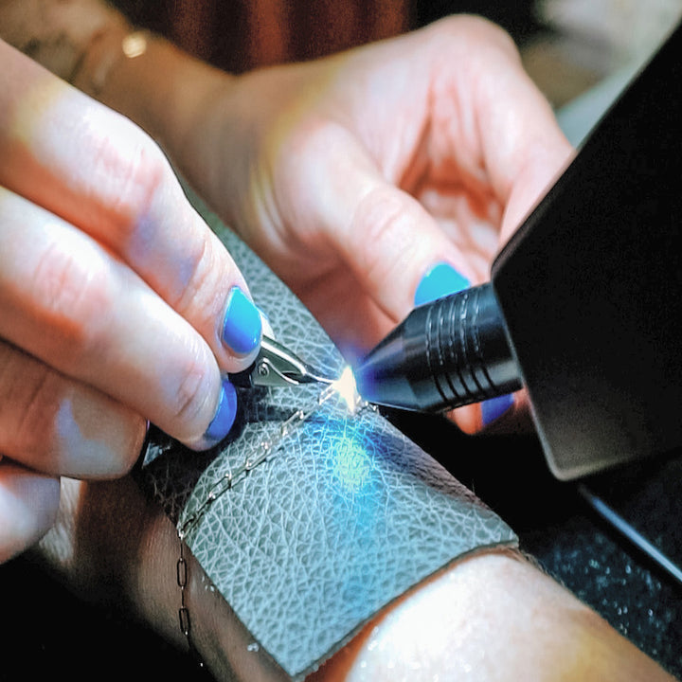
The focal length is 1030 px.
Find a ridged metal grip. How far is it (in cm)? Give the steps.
Position in the image: (442, 356)
Edges: (359, 388), (505, 332)
Apparent size = √((505 - 359)² + (388 - 332)²) = 156 px
Actual size ≈ 3.1 cm
Depth = focal length · actual size / apparent size = 1030 · 3.1 / 156 = 20.5 cm
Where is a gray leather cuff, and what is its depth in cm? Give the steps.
Position in the image: (312, 501)
Edges: (202, 209), (372, 615)
Apparent size = √((372 - 202)² + (615 - 209)²) = 440 px
Actual size ≈ 8.9 cm
Depth = focal length · actual size / apparent size = 1030 · 8.9 / 440 = 20.8 cm
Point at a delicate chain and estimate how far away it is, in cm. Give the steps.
Position in the image: (240, 476)
Edges: (179, 620), (332, 384)
Apparent size = √((332 - 179)² + (620 - 384)²) = 281 px
Actual size ≈ 6.1 cm
Depth = focal length · actual size / apparent size = 1030 · 6.1 / 281 = 22.4 cm
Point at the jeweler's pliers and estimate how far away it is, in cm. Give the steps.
Position in the image: (278, 368)
Edges: (230, 374), (334, 378)
Apparent size = √((334 - 230)² + (378 - 374)²) = 104 px
Actual size ≈ 2.3 cm
Depth = focal length · actual size / apparent size = 1030 · 2.3 / 104 = 22.8 cm
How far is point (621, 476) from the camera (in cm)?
25.1
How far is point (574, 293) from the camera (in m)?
0.169
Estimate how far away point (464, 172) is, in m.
0.322
